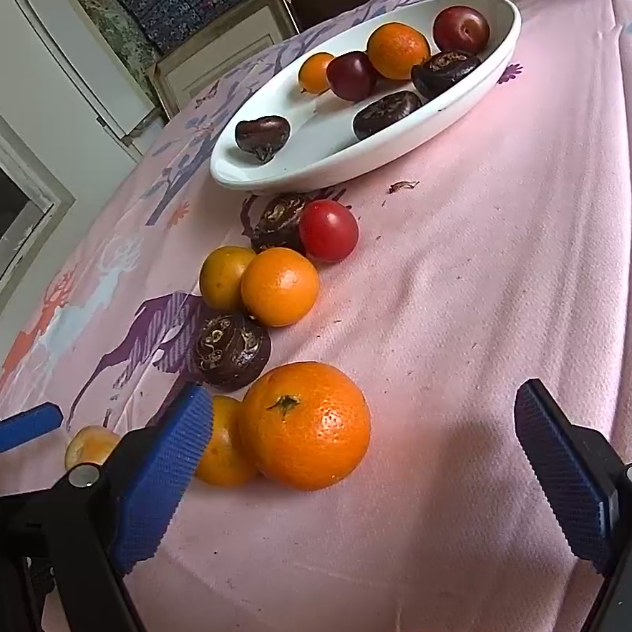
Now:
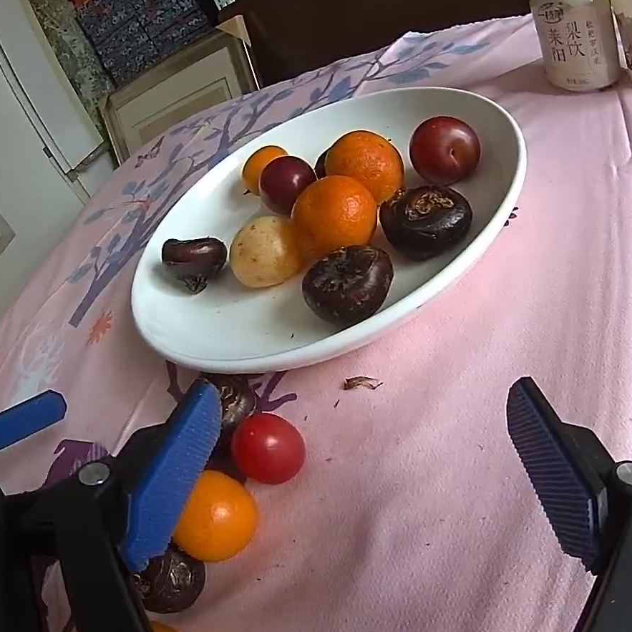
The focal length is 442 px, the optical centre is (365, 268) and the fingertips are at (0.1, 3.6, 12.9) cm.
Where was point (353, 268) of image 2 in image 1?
[392, 101]
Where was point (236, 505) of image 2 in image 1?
[300, 272]
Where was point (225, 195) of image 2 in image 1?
[285, 97]
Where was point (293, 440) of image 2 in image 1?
[349, 221]
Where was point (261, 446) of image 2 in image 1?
[324, 220]
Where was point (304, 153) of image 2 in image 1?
[348, 51]
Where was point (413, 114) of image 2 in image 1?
[434, 11]
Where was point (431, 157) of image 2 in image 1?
[450, 34]
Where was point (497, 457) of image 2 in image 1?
[509, 212]
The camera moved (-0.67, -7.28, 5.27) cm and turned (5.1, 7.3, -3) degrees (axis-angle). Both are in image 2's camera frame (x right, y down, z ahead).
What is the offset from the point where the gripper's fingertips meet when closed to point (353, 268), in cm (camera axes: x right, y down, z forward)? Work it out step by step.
In image 1: (392, 101)
Lens distortion: too large to triangulate
Depth by eye ≈ 19.5 cm
Right of the camera = (x − centre x) × depth ÷ focal length = (353 − 365) × 19.5 ÷ 442 = -0.5 cm
Down from the camera = (y − centre y) × depth ÷ focal length = (268 − 268) × 19.5 ÷ 442 = 0.0 cm
From the fingertips = (right, down, depth) − fingertips = (-0.5, 0.0, 19.5) − (0.1, 3.6, 12.9) = (-0.6, -3.6, 6.6) cm
Between the fingers? no
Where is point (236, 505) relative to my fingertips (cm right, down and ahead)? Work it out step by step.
In image 1: (300, 272)
Lens distortion: too large to triangulate
Depth by eye ≈ 13.8 cm
Right of the camera ≈ -4.7 cm
Down from the camera ≈ 8.6 cm
From the fingertips = (right, down, depth) − fingertips = (-4.7, 8.6, 13.8) − (0.1, 3.6, 12.9) = (-4.8, 5.0, 0.9) cm
Between the fingers? no
